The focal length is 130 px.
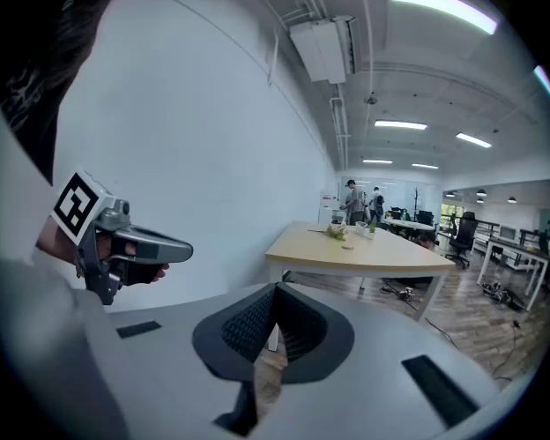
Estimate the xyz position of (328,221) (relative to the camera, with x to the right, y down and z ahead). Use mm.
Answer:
(1295, 45, 3099)

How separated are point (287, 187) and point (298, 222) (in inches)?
15.94

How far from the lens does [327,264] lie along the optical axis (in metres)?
0.51

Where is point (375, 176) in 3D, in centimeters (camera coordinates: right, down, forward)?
(396.5, -169.3, 434.2)

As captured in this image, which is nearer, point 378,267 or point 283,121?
point 378,267

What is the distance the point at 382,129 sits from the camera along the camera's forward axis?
2.90 m

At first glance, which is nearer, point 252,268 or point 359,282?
point 252,268

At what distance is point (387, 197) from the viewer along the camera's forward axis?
4071mm

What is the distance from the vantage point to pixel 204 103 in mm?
495

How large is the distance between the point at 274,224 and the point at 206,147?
85.6cm

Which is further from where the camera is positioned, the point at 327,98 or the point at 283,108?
the point at 327,98

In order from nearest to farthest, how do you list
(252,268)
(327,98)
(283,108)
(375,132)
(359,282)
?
(252,268)
(283,108)
(359,282)
(327,98)
(375,132)

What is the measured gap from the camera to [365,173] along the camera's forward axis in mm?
4539

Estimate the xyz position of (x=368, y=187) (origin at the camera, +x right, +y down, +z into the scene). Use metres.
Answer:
(3.612, -1.251, 4.411)

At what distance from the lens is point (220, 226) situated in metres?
0.72

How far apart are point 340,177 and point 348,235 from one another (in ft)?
15.94

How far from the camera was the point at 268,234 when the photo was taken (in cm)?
117.2

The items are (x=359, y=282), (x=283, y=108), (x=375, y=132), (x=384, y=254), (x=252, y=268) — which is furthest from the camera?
(x=375, y=132)

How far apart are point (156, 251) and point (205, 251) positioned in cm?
58.4

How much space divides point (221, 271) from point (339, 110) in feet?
10.45

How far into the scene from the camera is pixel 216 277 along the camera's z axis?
0.71 metres

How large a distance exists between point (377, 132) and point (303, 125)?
11.211ft

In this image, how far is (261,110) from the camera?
2.888 ft
